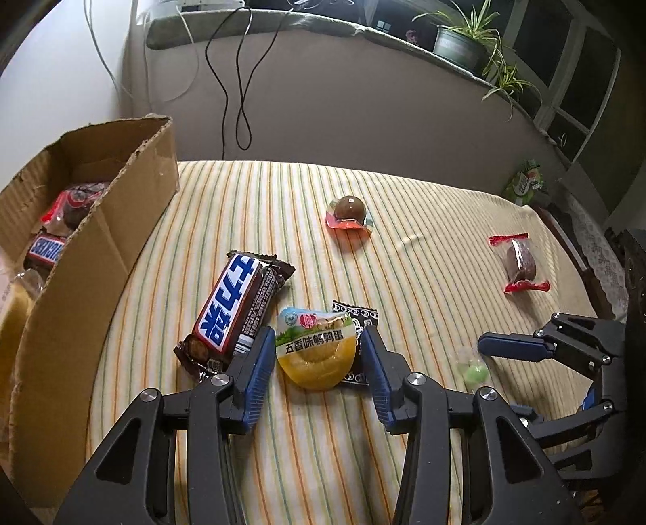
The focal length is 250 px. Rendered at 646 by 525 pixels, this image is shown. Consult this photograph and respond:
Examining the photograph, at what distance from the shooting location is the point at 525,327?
0.17 meters

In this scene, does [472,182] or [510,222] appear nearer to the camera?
[510,222]

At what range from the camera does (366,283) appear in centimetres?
16.2

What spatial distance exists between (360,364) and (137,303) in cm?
13.2

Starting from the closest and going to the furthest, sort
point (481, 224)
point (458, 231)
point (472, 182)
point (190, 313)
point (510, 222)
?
1. point (190, 313)
2. point (458, 231)
3. point (481, 224)
4. point (510, 222)
5. point (472, 182)

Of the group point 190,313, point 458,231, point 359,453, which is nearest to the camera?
point 359,453

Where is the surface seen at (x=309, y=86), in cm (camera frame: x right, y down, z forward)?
(-1.8, -37.0, 40.7)

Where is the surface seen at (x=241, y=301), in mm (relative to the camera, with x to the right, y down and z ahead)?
(-37, 16, 115)

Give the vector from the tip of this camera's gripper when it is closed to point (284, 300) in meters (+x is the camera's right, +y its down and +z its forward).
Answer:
(-0.019, -0.016, 0.011)

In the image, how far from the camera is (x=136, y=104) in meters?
0.34

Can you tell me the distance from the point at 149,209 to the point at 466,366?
23.8cm

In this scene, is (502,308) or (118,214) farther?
(502,308)

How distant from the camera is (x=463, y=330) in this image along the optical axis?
154mm

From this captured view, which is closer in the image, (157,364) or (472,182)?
(157,364)

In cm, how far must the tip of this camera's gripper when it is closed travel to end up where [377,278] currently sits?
6.1

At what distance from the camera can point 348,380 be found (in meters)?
0.12

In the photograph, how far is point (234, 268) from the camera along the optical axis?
12.5 centimetres

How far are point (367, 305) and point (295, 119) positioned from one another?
47.1cm

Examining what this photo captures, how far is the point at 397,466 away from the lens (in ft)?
0.30

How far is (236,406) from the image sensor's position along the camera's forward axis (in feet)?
0.23

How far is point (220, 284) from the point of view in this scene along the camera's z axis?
0.388 feet

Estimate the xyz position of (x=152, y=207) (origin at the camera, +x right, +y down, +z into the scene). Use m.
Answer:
(-0.113, -0.041, 0.139)

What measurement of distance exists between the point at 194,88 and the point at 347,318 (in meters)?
0.53

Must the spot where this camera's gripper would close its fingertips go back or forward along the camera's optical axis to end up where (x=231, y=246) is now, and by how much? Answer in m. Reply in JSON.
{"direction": "forward", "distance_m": 0.025}

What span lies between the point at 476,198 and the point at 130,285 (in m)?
0.39

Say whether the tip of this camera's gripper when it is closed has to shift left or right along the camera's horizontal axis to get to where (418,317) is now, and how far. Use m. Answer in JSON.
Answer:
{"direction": "right", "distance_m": 0.067}

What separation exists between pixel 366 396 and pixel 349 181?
0.19 meters
